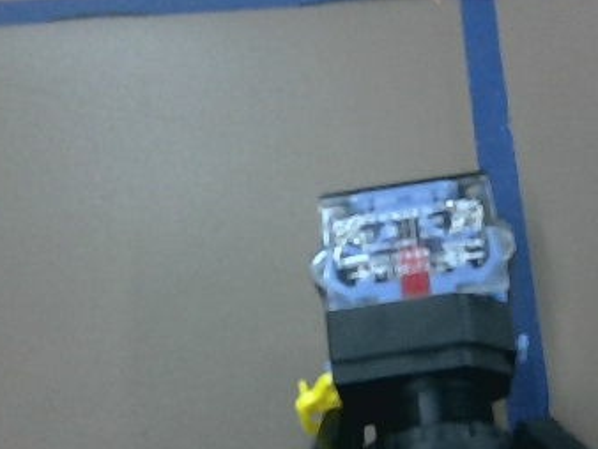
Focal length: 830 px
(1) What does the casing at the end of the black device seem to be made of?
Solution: It seems to be made of clear plastic.
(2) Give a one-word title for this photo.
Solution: Workspace
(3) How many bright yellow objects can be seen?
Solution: There is one bright yellow object.
(4) Point (292, 103) or the spot at pixel (416, 336), farther from camera? Return JSON.
Solution: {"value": "point (292, 103)"}
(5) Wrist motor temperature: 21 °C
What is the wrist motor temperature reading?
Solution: The wrist motor temperature is 21 °C.
(6) Out of point (494, 336) and point (319, 128), which one is the farther away? Return JSON.
Solution: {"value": "point (319, 128)"}
